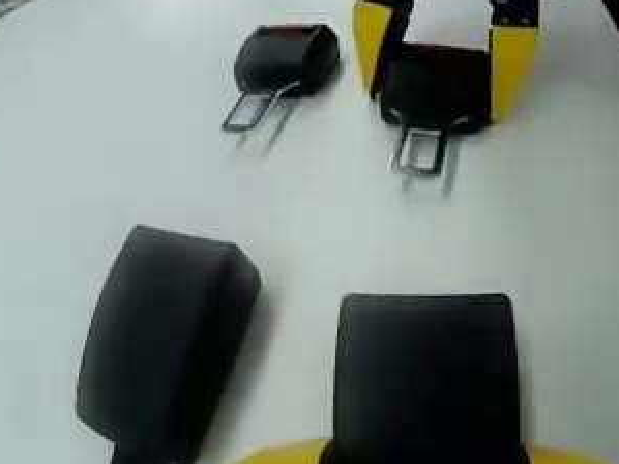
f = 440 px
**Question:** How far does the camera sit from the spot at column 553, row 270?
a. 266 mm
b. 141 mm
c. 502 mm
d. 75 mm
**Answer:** b. 141 mm

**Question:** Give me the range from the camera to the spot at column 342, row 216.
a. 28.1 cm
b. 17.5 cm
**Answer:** b. 17.5 cm

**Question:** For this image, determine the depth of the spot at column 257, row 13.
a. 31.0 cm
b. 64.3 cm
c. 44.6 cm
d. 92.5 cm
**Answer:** a. 31.0 cm

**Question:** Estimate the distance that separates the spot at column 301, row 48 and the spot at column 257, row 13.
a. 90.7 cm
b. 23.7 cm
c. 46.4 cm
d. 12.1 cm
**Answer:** d. 12.1 cm

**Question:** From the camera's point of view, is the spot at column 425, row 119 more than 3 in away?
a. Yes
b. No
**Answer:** a. Yes

